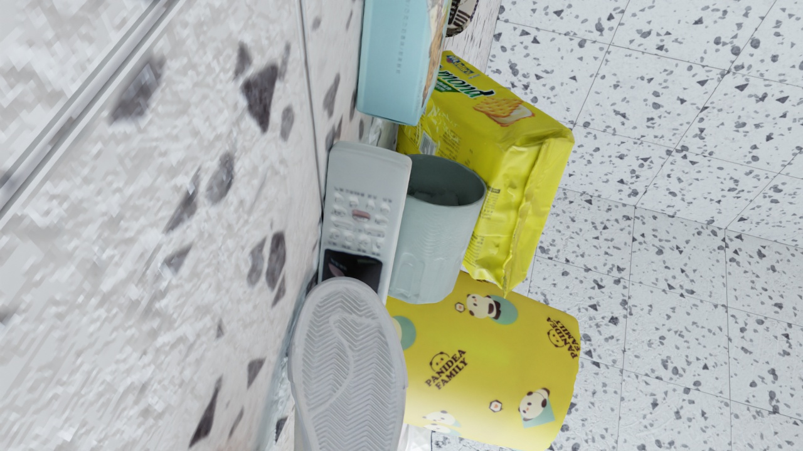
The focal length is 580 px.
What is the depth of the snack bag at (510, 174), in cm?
56.6
